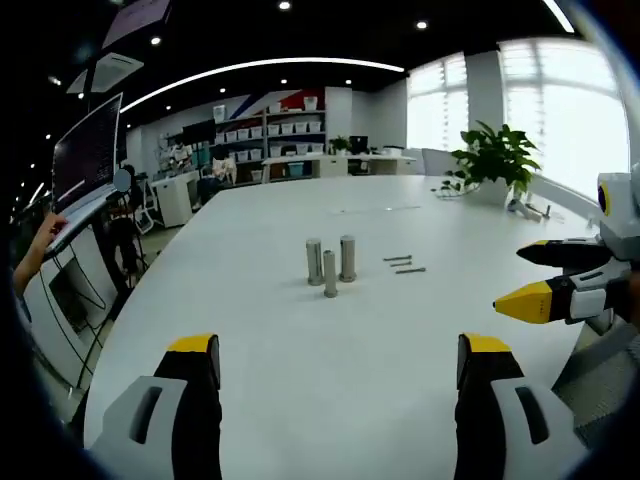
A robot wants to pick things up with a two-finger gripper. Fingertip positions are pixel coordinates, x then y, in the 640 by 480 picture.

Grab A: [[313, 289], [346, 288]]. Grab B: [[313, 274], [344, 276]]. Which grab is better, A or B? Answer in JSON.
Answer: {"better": "B", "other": "misses"}

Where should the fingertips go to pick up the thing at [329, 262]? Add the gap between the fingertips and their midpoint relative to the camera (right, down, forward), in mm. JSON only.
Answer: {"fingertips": [[315, 274], [343, 273]], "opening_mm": 35, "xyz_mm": [-4, 36, 265]}

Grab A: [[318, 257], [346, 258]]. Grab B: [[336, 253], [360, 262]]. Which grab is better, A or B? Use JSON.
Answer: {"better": "B", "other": "finger_hits_object"}

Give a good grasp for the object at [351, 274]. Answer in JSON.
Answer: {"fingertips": [[333, 258], [361, 258]]}

